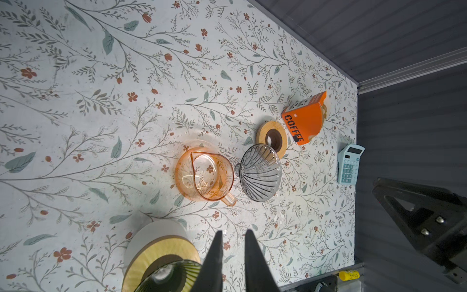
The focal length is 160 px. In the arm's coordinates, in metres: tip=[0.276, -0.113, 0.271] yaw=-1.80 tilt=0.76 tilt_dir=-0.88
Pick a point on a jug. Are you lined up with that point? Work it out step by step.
Jug: at (203, 168)
Where the gripper would land if lowered straight down: (165, 189)
Offset right in the image: about 0.077 m
Offset up in the image: about 0.035 m
Image right, in the arm's axes = (cos(yaw), sin(yaw)) = (cos(-1.80), sin(-1.80)) = (-0.227, -0.974)
Image up, in the arm's axes = (-sin(yaw), cos(yaw)) = (0.974, -0.227)
Move = offset right * image right + offset up * image up = 0.077 * (-0.227, -0.974) + 0.035 * (0.974, -0.227) = (0.017, -0.083) m
New position = tip + move = (0.276, -0.113) + (0.017, -0.083) = (0.293, -0.196) m
Length of the move = sqrt(0.017^2 + (-0.083)^2) = 0.085 m
Lined up (within 0.02 m)? 0.085 >= 0.02, so no
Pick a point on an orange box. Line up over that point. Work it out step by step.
Orange box: at (304, 116)
Where the gripper would land if lowered straight down: (165, 189)
Offset right in the image: about 0.329 m
Offset up in the image: about 0.163 m
Image right, in the arm's axes = (cos(yaw), sin(yaw)) = (cos(-1.80), sin(-1.80)) = (-0.227, -0.974)
Image up, in the arm's axes = (-sin(yaw), cos(yaw)) = (0.974, -0.227)
Move = offset right * image right + offset up * image up = 0.329 * (-0.227, -0.974) + 0.163 * (0.974, -0.227) = (0.084, -0.357) m
New position = tip + move = (0.276, -0.113) + (0.084, -0.357) = (0.360, -0.470) m
Length of the move = sqrt(0.084^2 + (-0.357)^2) = 0.367 m
Lined up already (within 0.02 m)? 0.367 >= 0.02, so no
